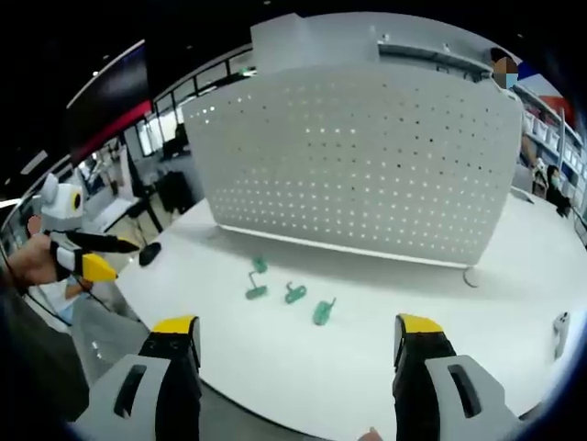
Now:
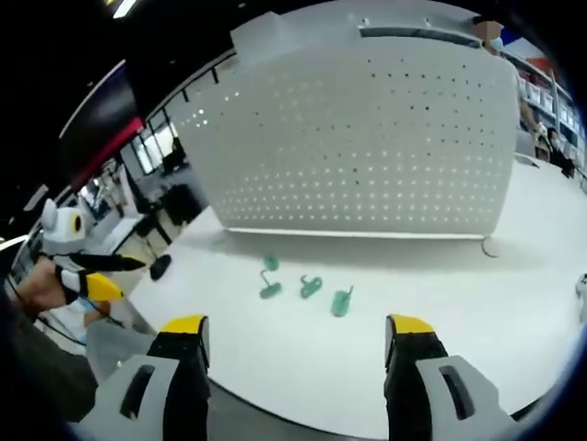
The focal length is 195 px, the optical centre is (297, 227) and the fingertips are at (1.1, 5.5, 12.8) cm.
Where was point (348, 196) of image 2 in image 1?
[343, 212]
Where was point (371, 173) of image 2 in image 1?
[367, 193]
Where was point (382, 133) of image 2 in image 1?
[384, 157]
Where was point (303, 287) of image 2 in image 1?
[288, 293]
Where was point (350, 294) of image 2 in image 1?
[332, 305]
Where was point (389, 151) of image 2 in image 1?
[388, 175]
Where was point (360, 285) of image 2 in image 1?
[343, 298]
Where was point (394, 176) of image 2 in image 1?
[389, 200]
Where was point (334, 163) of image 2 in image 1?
[333, 179]
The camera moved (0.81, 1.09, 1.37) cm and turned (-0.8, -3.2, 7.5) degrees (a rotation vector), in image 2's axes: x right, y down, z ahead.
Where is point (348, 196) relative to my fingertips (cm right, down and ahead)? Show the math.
Match in image 1: (343, 212)
Lens distortion: small
Corrected for the turn = (343, 212) rotated by (0.8, 3.2, -7.5) degrees = (352, 202)
Shift in y = 202 − 196 = 6 px, too small to triangulate
Estimated depth ≈ 35.3 cm
Right of the camera ≈ 9.7 cm
Down from the camera ≈ -5.8 cm
Offset = (right, down, depth) − fingertips = (9.7, -5.8, 35.3) − (1.1, 5.5, 12.8) = (8.6, -11.3, 22.5) cm
Would closing now pinch that exact spot? no
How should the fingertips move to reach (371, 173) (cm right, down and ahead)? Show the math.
Match in image 1: (367, 193)
Lens distortion: small
Corrected for the turn = (367, 193) rotated by (0.8, 3.2, -7.5) degrees = (374, 180)
Shift in y = 180 − 173 = 7 px, too small to triangulate
Estimated depth ≈ 30.7 cm
Right of the camera ≈ 12.6 cm
Down from the camera ≈ -9.3 cm
Offset = (right, down, depth) − fingertips = (12.6, -9.3, 30.7) − (1.1, 5.5, 12.8) = (11.5, -14.8, 17.9) cm
Would closing now pinch that exact spot? no
